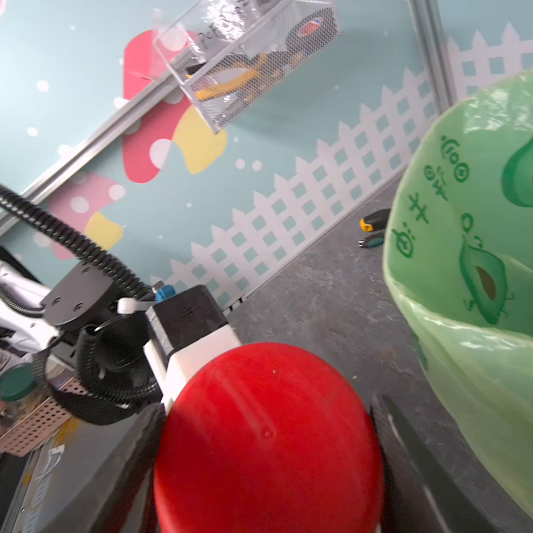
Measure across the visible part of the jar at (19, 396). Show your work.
Real span ~ 11.5 cm
Edges: (8, 369), (27, 414)
Apparent span = sqrt((27 - 8)**2 + (414 - 369)**2) = 49 px
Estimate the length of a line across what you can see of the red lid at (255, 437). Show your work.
Real span ~ 6.0 cm
Edges: (161, 437), (375, 437)
Apparent span = 375 - 161 = 214 px
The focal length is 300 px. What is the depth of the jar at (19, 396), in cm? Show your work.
Depth = focal length * real span / apparent span = 300 * 11.5 / 49 = 70.4 cm
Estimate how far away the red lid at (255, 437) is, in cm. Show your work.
Depth = focal length * real span / apparent span = 300 * 6.0 / 214 = 8.4 cm
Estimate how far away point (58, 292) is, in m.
0.219
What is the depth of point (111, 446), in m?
0.600
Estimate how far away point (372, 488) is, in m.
0.075
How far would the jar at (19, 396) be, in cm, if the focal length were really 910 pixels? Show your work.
Depth = focal length * real span / apparent span = 910 * 11.5 / 49 = 213.6 cm
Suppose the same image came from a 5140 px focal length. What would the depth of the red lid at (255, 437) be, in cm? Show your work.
Depth = focal length * real span / apparent span = 5140 * 6.0 / 214 = 144.1 cm
